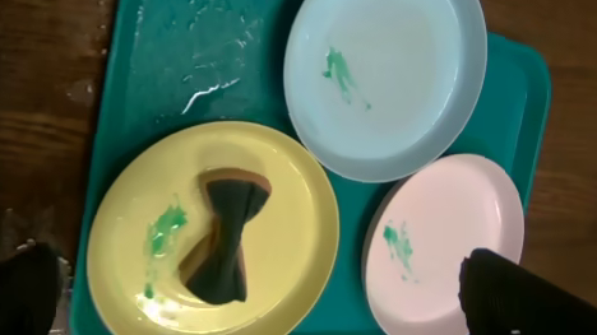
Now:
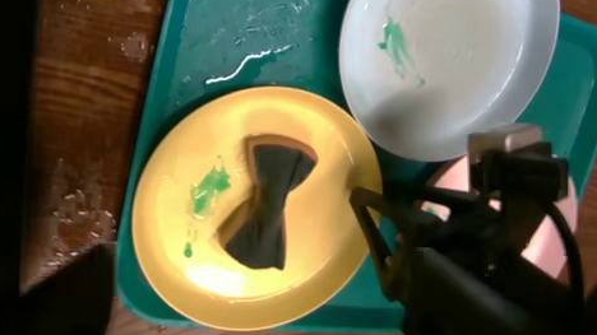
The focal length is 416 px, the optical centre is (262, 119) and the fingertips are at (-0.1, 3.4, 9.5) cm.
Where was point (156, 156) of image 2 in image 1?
[108, 198]
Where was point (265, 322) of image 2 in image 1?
out of view
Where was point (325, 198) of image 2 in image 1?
[282, 226]
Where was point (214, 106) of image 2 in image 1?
[166, 144]
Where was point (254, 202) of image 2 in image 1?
[215, 237]
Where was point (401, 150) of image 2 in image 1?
[353, 174]
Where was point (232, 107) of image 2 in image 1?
[184, 144]
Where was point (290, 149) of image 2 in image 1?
[242, 182]
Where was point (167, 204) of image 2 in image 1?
[124, 246]
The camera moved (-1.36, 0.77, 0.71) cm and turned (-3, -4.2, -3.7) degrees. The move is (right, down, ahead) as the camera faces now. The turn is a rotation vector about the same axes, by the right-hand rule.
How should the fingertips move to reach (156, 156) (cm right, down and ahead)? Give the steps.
In image 1: (108, 198)
Lens distortion: small
Without the rotation = (108, 198) rotated by (3, 4.2, 3.7) degrees = (139, 165)
Disparity in x = 139 - 156 = -17 px
Pixels from centre = 139 - 262 = -123 px
Depth = (focal length × move right - pixels from centre × move ahead) / disparity = (416 × (-1.36) - (-123) × 0.71) / (-17) = (-565.76 - (-87.33)) / (-17) = -478.43 / (-17) = 28.1 cm
Right of the camera = (x - centre x) × depth / focal length = (156 - 262) × 28.1 / 416 = -7.2 cm
Down from the camera = (y - centre y) × depth / focal length = (156 - 119) × 28.1 / 416 = 2.5 cm
Offset = (right, down, depth) - fingertips = (-7.2, 2.5, 28.1) - (-0.1, 3.4, 9.5) = (-7.1, -0.9, 18.6) cm
Between the fingers? no
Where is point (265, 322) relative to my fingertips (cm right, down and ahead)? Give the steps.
In image 1: out of view, so can't triangulate
Depth ≈ 32.0 cm
Right of the camera ≈ 0.3 cm
Down from the camera ≈ 15.8 cm
Offset = (right, down, depth) - fingertips = (0.3, 15.8, 32.0) - (-0.1, 3.4, 9.5) = (0.4, 12.4, 22.5) cm
Between the fingers? no
